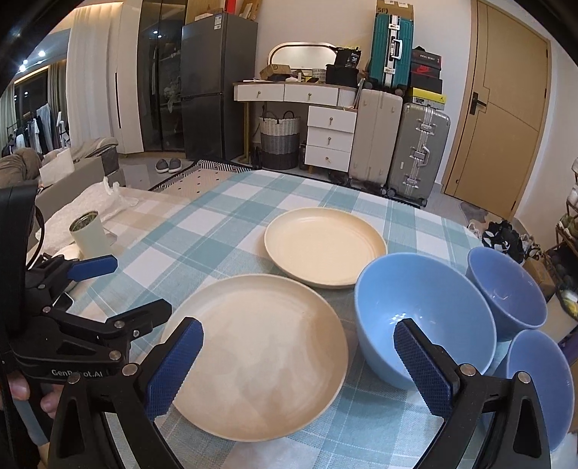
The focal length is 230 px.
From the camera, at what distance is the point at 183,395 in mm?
184

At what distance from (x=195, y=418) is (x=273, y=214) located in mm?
409

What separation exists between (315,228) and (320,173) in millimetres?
1641

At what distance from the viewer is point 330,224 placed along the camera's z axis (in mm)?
467

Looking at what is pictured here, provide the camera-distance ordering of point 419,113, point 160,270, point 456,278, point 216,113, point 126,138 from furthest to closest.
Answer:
1. point 126,138
2. point 216,113
3. point 419,113
4. point 160,270
5. point 456,278

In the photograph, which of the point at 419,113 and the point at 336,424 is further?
the point at 419,113

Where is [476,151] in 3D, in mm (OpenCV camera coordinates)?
(1806, -871, 1617)

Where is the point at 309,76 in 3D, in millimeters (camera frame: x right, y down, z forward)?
(149, -1290, 1576)

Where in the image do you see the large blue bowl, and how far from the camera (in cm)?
(424, 319), 25.9 cm

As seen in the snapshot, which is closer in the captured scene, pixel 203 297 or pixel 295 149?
pixel 203 297

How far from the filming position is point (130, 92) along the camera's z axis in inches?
81.62

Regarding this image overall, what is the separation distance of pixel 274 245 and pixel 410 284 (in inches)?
9.05

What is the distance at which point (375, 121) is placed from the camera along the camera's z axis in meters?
1.497

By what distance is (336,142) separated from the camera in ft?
5.664

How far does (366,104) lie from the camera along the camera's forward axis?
4.760ft

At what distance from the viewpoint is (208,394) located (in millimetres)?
190

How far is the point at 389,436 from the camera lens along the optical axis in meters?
0.158

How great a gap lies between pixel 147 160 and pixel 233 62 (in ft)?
5.268
